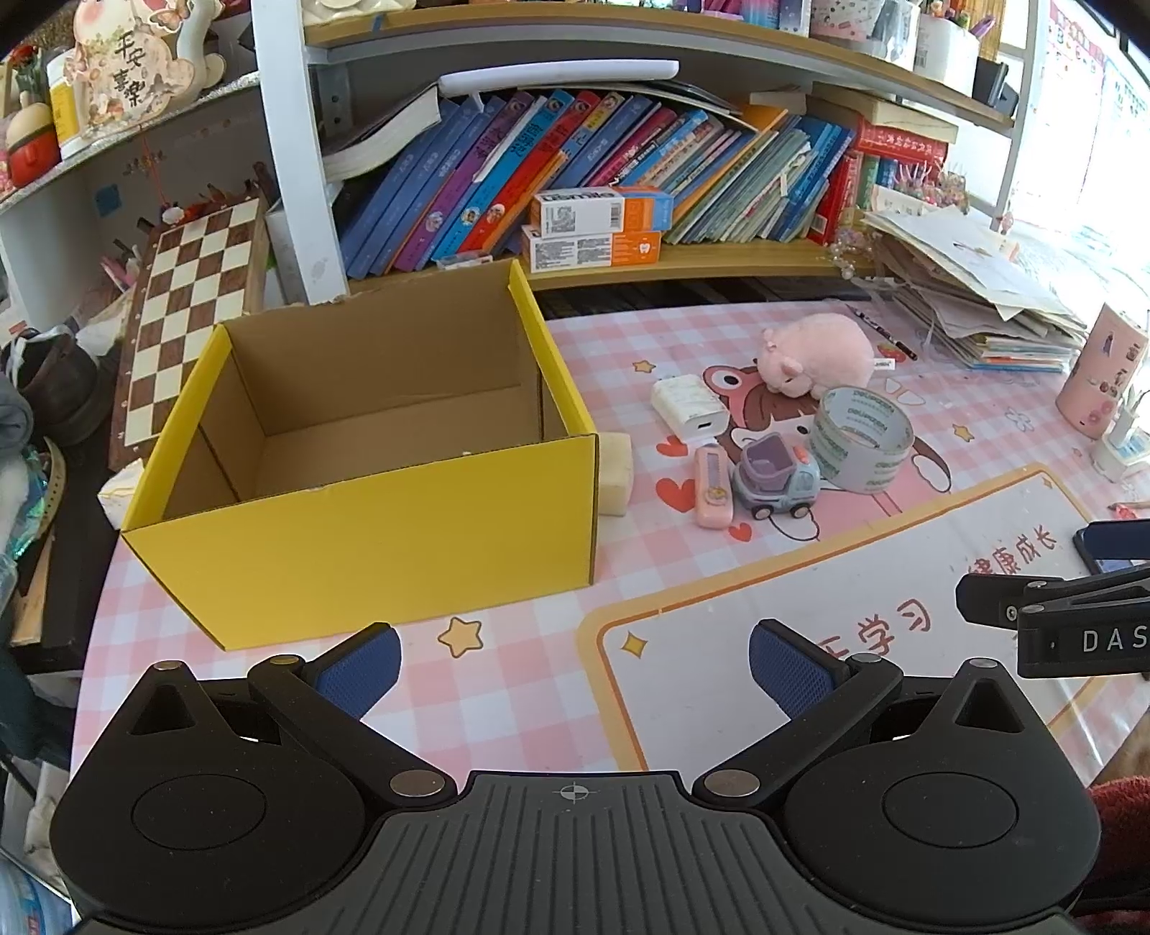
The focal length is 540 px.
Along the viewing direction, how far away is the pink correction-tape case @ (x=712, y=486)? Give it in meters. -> 0.353
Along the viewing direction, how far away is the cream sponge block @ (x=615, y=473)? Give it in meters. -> 0.341
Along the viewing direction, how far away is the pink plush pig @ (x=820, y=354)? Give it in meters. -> 0.407
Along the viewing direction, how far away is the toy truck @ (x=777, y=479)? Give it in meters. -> 0.331
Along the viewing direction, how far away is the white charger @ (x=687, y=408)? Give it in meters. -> 0.394
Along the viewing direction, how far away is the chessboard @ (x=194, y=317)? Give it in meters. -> 0.374
